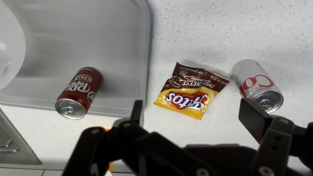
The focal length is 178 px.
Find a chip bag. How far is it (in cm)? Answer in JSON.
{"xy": [193, 90], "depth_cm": 37.5}
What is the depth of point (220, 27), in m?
0.324
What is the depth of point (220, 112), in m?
0.451
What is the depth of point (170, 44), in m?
0.349
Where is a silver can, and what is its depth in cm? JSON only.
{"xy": [255, 84], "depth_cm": 29.3}
